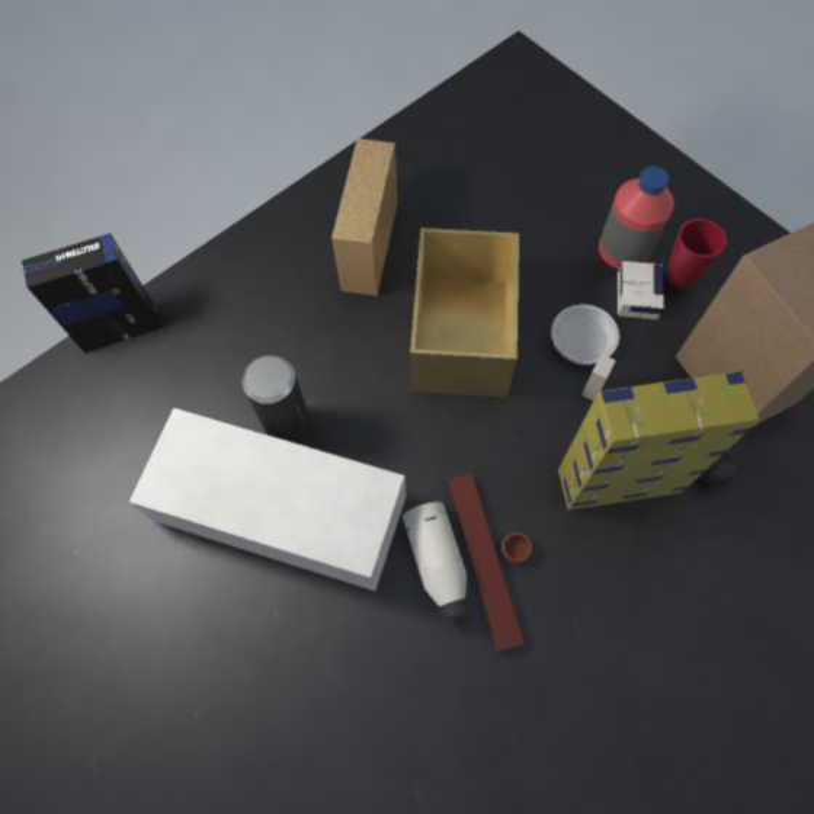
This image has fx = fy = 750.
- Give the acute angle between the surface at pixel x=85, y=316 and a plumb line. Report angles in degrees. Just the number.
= 0
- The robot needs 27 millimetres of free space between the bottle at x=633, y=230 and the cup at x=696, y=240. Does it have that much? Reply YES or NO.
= NO.
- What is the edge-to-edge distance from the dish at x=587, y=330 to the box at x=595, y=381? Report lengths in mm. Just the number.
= 13
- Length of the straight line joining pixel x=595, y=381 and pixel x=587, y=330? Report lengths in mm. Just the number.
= 98
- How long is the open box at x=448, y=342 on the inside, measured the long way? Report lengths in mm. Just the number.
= 152
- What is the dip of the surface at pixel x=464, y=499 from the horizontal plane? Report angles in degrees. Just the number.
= 1
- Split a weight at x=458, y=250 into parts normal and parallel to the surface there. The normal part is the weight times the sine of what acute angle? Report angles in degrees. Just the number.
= 0
